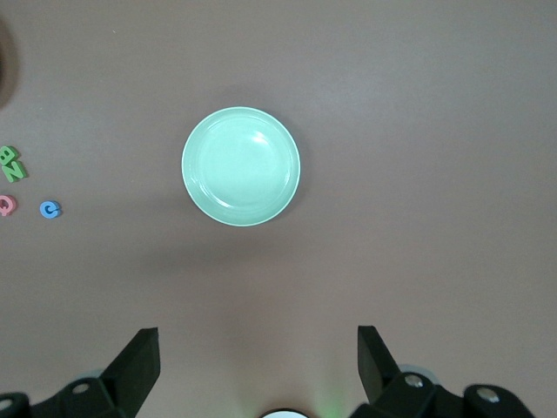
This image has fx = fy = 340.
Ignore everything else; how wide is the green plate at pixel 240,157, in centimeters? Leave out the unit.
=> 19.7
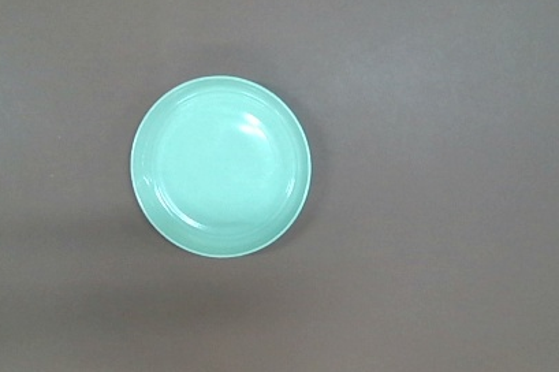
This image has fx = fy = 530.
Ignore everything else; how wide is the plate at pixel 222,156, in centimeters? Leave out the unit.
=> 19.9
